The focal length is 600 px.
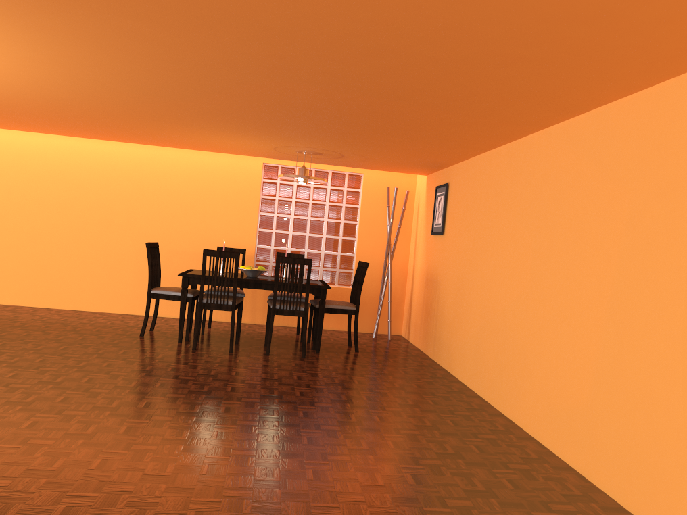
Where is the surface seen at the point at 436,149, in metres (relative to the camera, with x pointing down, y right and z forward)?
(-0.81, 0.70, 4.50)

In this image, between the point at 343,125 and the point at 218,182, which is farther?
the point at 218,182

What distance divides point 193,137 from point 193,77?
6.79 ft

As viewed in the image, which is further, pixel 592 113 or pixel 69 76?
pixel 69 76

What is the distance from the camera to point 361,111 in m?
3.45

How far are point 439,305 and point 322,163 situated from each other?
6.09 feet

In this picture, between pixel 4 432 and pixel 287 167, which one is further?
pixel 287 167

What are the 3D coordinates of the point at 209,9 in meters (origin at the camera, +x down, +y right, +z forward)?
(-0.86, -0.46, 2.09)

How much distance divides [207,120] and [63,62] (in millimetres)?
1292

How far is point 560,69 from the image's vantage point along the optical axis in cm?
237

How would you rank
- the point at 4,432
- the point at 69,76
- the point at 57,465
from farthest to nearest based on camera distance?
1. the point at 69,76
2. the point at 4,432
3. the point at 57,465

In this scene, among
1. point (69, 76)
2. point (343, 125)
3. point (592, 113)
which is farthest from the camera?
point (343, 125)

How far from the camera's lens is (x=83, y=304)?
243 inches

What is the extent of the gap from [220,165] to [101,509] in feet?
15.4

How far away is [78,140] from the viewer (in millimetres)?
6118

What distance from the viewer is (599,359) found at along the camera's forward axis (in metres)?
2.68

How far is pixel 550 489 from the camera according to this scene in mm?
2520

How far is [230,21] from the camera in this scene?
2182 mm

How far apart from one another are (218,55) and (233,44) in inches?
8.2

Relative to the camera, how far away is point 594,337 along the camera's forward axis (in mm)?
2732

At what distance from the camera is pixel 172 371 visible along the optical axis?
396cm

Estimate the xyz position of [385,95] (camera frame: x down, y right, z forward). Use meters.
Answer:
(-0.82, 0.21, 3.04)

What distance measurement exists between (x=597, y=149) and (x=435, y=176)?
296 cm
